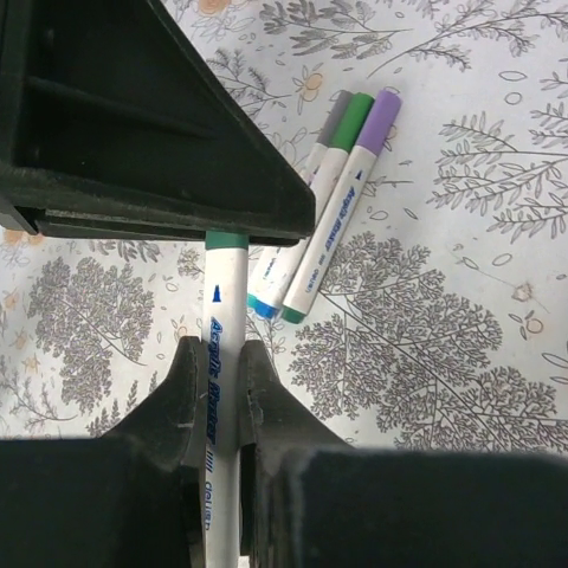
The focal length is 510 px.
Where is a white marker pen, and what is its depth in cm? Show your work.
Location: (330, 227)
Opposite edges: (289, 321), (392, 92)
Apparent size = √((392 − 289)² + (321 − 92)²) = 251 px
Actual size ≈ 12.3 cm
Depth = focal length × actual size / apparent size = 510 × 12.3 / 251 = 25.0 cm
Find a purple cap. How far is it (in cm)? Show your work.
Location: (386, 105)
Opposite edges: (367, 148), (393, 92)
Apparent size = √((393 − 367)² + (148 − 92)²) = 62 px
Actual size ≈ 3.0 cm
Depth = focal length × actual size / apparent size = 510 × 3.0 / 62 = 24.7 cm
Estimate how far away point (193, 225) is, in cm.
13.6
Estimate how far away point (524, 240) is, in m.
0.20
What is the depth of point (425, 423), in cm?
21.0
